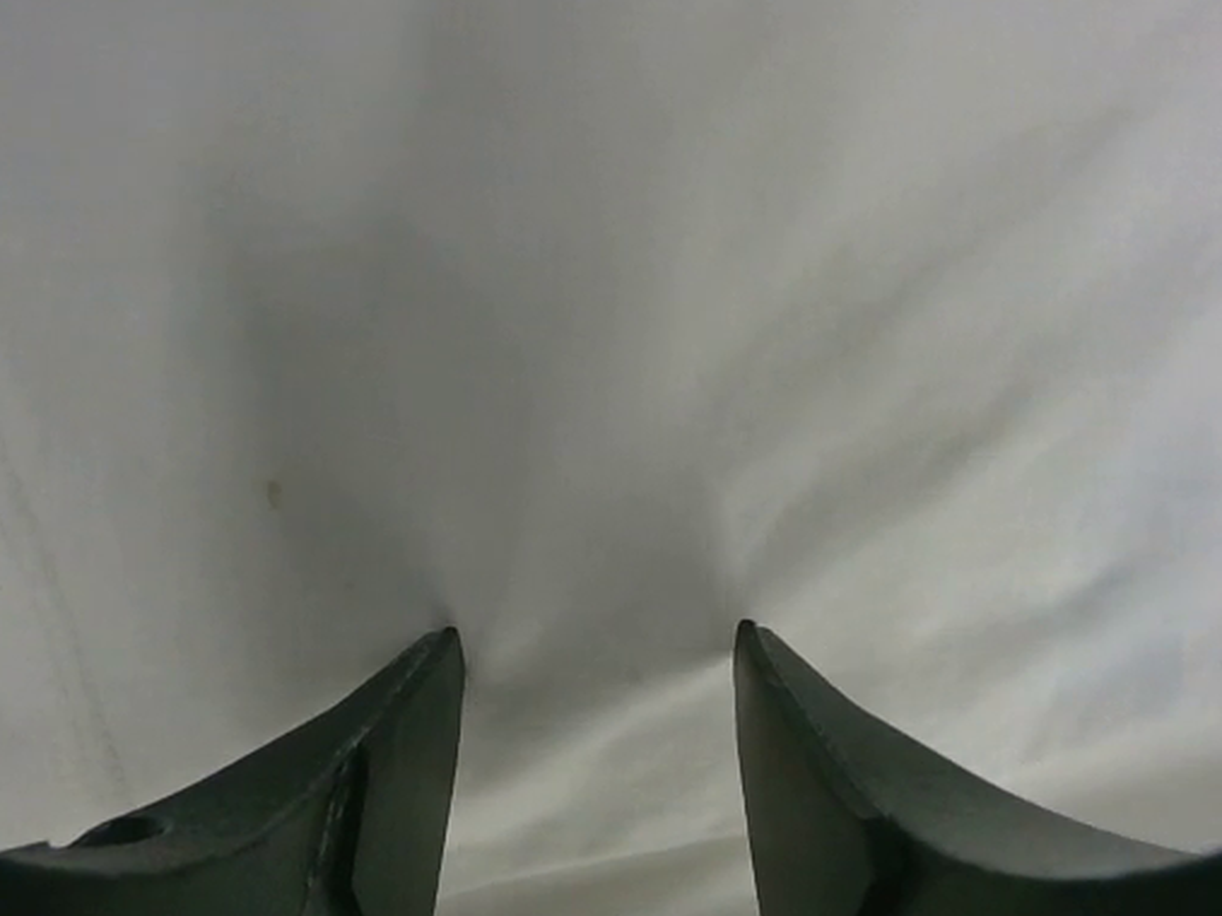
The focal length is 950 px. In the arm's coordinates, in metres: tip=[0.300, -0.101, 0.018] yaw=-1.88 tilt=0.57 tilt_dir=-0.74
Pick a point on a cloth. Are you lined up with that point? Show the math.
Cloth: at (297, 314)
Where the gripper would land: (582, 634)
Gap right in the picture: about -0.038 m
Gap up in the picture: about 0.054 m
Picture right, in the arm's axes = (cos(yaw), sin(yaw)) = (cos(-1.88), sin(-1.88)) = (-0.304, -0.953)
Picture up, in the arm's axes = (-sin(yaw), cos(yaw)) = (0.953, -0.304)
Move = gap right * picture right + gap up * picture up = -0.038 * (-0.304, -0.953) + 0.054 * (0.953, -0.304) = (0.063, 0.020) m
New position = tip + move = (0.300, -0.101) + (0.063, 0.020) = (0.363, -0.081) m
Length of the move = sqrt(0.063^2 + 0.020^2) = 0.066 m
Lined up (within 0.02 m)? 0.066 >= 0.02, so no
